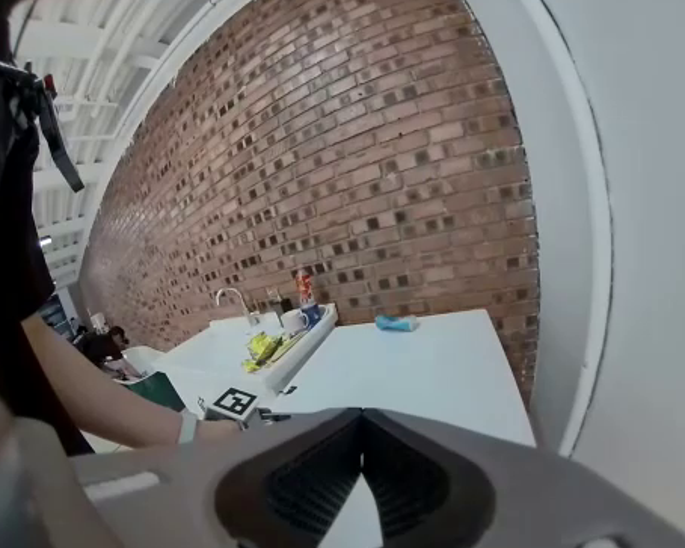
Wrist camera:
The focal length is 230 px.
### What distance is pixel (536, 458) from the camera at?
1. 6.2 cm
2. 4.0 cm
2

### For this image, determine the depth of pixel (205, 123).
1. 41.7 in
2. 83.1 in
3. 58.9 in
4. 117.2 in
1

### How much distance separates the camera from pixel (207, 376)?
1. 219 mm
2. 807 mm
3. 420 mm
2

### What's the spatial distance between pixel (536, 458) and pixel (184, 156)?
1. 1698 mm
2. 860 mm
1

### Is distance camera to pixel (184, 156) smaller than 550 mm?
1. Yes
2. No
2

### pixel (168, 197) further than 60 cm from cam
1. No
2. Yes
2

